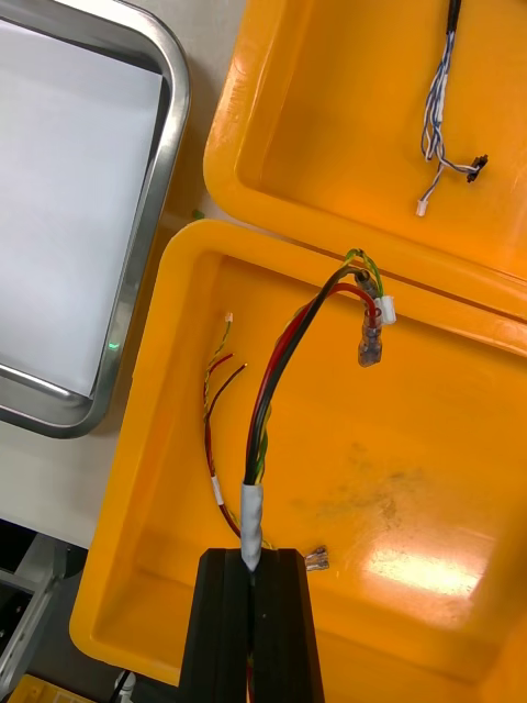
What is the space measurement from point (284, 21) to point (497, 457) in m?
0.287

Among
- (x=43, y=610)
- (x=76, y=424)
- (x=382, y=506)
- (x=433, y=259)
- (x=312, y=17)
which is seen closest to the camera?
(x=433, y=259)

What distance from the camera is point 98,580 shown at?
0.277m

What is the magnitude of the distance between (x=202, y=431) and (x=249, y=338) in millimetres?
77

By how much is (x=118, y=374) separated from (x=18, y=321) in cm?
8.6

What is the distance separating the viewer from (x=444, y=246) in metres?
0.260

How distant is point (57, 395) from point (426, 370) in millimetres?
254

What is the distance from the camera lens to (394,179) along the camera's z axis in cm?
25.2

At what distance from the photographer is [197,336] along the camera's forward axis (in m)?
0.284

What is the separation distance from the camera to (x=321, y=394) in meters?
0.294

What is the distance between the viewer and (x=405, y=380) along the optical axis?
28.5cm

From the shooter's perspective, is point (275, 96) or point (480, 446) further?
point (480, 446)

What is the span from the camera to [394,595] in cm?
33.5

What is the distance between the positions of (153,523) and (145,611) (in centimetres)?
6.3

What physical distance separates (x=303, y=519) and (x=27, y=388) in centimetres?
22.1

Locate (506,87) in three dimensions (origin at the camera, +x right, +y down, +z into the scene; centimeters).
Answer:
(13.8, -14.4, 23.3)

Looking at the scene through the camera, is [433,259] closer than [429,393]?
Yes

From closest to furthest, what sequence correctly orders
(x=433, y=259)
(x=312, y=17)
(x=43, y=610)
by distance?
(x=433, y=259) < (x=312, y=17) < (x=43, y=610)

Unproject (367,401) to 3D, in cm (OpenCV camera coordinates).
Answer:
(7.6, 3.4, 29.2)

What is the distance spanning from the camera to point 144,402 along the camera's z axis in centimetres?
23.7

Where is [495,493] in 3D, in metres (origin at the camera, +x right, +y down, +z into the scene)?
(0.171, 0.101, 0.303)

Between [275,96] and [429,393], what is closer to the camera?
[275,96]

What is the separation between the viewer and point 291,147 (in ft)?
0.830
